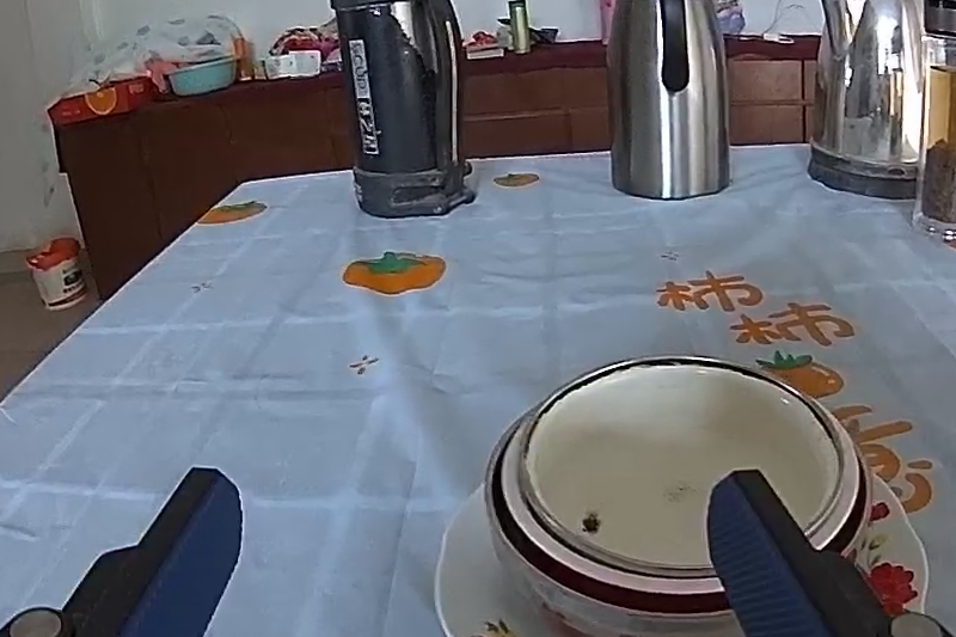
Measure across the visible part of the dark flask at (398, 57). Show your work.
Physical size ≈ 12.3 cm
Opposite edges: (342, 65), (462, 49)
Apparent size = √((462 − 342)² + (65 − 49)²) = 121 px
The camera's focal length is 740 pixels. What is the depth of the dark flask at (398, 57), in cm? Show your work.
Distance = focal length × physical size ÷ apparent size = 740 × 12.3 ÷ 121 = 75.2 cm
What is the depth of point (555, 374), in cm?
44.6
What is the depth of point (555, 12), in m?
2.617
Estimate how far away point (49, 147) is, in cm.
306.0
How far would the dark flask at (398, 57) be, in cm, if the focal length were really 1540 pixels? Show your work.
Distance = focal length × physical size ÷ apparent size = 1540 × 12.3 ÷ 121 = 156.5 cm
